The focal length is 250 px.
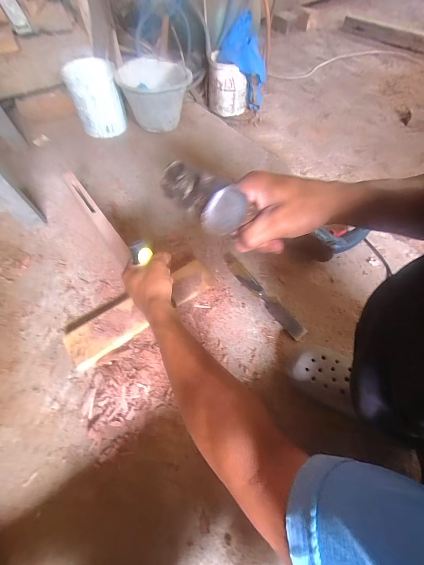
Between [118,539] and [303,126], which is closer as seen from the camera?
[118,539]

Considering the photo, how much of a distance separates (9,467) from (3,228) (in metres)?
0.641

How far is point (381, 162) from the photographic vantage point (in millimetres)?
1018

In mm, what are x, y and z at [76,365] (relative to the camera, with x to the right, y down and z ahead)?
(-284, 174, 535)

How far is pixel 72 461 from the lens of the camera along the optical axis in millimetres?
471

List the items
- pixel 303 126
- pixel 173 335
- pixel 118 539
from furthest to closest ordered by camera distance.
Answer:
1. pixel 303 126
2. pixel 118 539
3. pixel 173 335

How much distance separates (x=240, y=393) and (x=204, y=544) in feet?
1.198

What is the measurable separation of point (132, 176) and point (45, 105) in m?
0.561

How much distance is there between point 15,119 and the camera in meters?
1.032

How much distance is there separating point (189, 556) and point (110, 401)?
28.3 cm

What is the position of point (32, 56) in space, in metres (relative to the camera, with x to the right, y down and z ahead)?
(-0.619, -0.783, 0.878)

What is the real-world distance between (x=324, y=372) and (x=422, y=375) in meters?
0.245

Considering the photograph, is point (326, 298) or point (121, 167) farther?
point (121, 167)

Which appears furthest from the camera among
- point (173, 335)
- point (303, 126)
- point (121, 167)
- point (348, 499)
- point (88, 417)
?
point (303, 126)

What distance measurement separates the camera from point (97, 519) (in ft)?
1.401

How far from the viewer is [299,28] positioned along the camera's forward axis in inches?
71.13

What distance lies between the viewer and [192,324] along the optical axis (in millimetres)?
601

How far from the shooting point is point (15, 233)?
75.4cm

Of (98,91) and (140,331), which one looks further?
(98,91)

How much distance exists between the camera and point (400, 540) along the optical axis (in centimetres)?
12.4

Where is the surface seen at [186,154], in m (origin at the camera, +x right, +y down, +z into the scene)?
(-0.095, -0.470, 0.932)

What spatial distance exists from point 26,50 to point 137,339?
1.067 m

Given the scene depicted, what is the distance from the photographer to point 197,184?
19.3 centimetres
